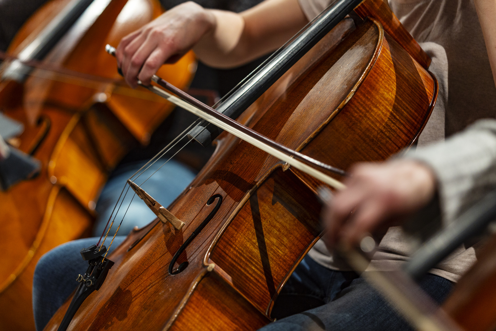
### the depth at the cello f-hole @ <194, 235>?
About 62.2 cm

### How far is the surface at <403, 129> from where the picture was taken?
About 64.0 cm

### Please determine how far apart the cello f-hole @ <194, 235> and the surface at <224, 204> are.
About 6.0 cm

### is the surface at <224, 204> nearer to camera compared to the surface at <484, 266>
No

### From the camera's point of view, is the surface at <351, 112> more than 30 cm away?
Yes

